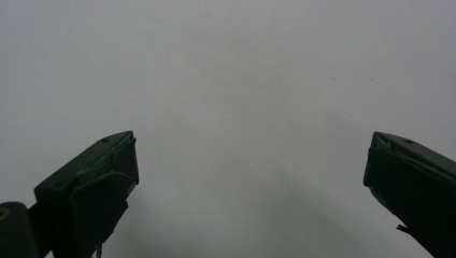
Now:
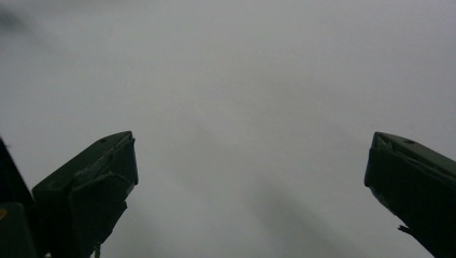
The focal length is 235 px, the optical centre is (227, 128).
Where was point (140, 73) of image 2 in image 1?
[75, 17]
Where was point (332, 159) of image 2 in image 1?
[291, 112]
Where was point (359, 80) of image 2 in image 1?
[322, 29]
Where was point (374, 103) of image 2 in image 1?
[336, 54]
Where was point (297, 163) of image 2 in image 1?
[254, 117]
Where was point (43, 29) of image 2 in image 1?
out of view
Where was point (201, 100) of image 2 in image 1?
[150, 50]
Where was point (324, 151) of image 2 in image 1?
[283, 104]
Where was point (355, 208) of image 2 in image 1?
[311, 160]
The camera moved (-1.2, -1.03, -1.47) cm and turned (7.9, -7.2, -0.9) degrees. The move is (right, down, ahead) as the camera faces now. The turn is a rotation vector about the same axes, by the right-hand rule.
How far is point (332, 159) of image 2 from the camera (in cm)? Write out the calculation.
In image 1: (291, 112)
Lens distortion: small
Without the rotation = (291, 112) rotated by (-7.9, 7.2, 0.9) degrees = (324, 146)
Parallax in y = 146 - 159 = -13 px
Pixels from centre = 146 - 128 = 18 px
Depth = (focal length × move down - pixels from centre × move ahead) / parallax = (235 × (-1.03) - 18 × (-1.47)) / (-13) = (-242.05 - (-26.46)) / (-13) = -215.59 / (-13) = 16.6 cm
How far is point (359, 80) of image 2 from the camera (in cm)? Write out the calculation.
In image 1: (322, 29)
Lens distortion: small
Without the rotation = (322, 29) rotated by (-7.9, 7.2, 0.9) degrees = (354, 62)
Parallax in y = 62 - 80 = -18 px
Pixels from centre = 62 - 128 = -66 px
Depth = (focal length × move down - pixels from centre × move ahead) / parallax = (235 × (-1.03) - (-66) × (-1.47)) / (-18) = (-242.05 - 97.02) / (-18) = -339.07 / (-18) = 18.8 cm
